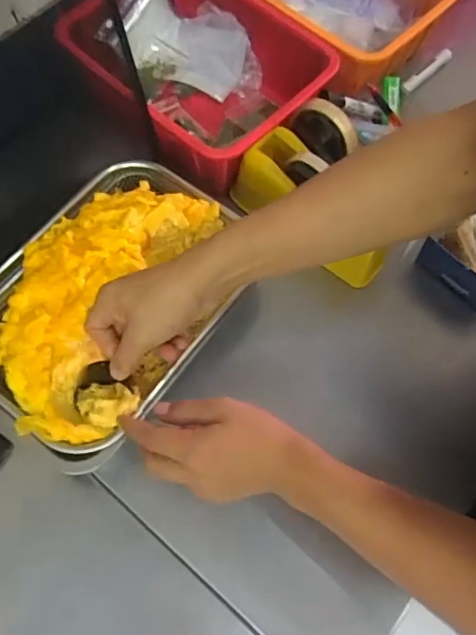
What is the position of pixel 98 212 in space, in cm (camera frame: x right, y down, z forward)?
(-14.3, -11.0, 55.5)

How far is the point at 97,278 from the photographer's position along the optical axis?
1.678 feet

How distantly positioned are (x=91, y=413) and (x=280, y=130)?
0.369 metres

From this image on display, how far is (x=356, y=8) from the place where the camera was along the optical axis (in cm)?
74.1

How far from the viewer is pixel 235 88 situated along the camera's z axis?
736 mm

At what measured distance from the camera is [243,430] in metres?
0.447

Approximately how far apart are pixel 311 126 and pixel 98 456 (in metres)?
0.443

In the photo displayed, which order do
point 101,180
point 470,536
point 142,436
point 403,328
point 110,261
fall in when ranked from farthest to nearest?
point 403,328
point 101,180
point 110,261
point 142,436
point 470,536

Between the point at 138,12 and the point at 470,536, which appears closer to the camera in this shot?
the point at 470,536

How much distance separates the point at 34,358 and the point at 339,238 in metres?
0.296

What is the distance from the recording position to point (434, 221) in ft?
1.364

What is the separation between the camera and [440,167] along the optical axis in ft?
1.286

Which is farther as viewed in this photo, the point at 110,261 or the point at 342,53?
the point at 342,53

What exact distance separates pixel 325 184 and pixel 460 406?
1.291 ft

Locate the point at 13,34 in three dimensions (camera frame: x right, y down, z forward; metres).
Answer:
(-0.252, -0.319, 0.599)

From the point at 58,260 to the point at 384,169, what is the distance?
0.314 meters

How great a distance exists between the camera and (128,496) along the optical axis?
0.555 m

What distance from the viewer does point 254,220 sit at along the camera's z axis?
42.1 cm

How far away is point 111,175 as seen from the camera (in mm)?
607

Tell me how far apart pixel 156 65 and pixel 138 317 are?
1.527 ft

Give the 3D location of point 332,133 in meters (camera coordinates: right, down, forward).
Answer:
(0.112, -0.219, 0.637)

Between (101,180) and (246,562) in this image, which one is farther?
(101,180)

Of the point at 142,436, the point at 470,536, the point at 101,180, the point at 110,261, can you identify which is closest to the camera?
the point at 470,536
